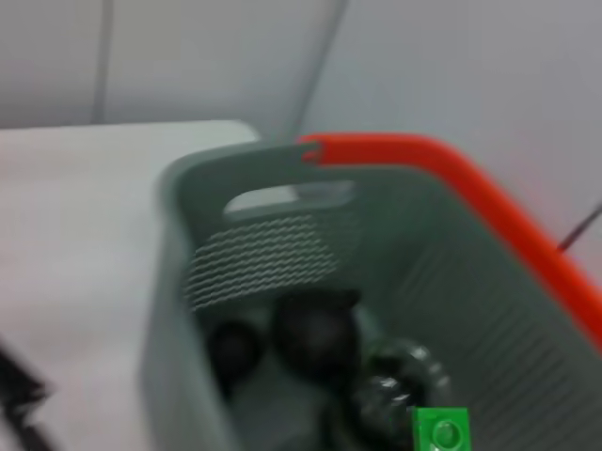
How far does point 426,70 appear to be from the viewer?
52.9cm

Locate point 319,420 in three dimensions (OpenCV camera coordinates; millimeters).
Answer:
(10, 154, 458)

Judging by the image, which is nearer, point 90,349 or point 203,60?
point 90,349

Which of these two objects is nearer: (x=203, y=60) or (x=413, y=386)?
(x=413, y=386)

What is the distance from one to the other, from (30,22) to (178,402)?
1.403 ft

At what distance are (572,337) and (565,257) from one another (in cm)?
5.5

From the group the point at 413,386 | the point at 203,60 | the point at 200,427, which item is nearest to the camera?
the point at 200,427

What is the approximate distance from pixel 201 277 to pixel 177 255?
0.479 ft

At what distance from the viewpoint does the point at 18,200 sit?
52.8 cm

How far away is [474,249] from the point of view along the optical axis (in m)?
0.443

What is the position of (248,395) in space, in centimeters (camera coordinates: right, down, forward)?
(-4.6, 13.3, 45.6)

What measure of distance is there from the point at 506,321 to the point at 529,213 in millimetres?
83

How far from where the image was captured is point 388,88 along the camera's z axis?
0.579m

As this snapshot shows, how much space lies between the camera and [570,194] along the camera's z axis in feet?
1.324

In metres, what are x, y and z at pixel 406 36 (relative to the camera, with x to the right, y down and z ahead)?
(0.097, -0.187, 0.554)

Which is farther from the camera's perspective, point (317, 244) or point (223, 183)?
point (317, 244)

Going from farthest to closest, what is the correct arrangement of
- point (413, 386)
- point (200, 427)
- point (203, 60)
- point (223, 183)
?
point (203, 60) > point (413, 386) > point (223, 183) > point (200, 427)

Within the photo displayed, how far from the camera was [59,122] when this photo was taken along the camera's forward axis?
64.6 cm

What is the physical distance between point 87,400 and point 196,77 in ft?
1.322

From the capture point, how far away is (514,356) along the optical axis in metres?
0.427

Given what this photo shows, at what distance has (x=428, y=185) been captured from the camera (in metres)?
0.463

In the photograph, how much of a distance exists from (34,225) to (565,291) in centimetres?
43.9

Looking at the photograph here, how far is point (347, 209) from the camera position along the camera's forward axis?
46.7 centimetres
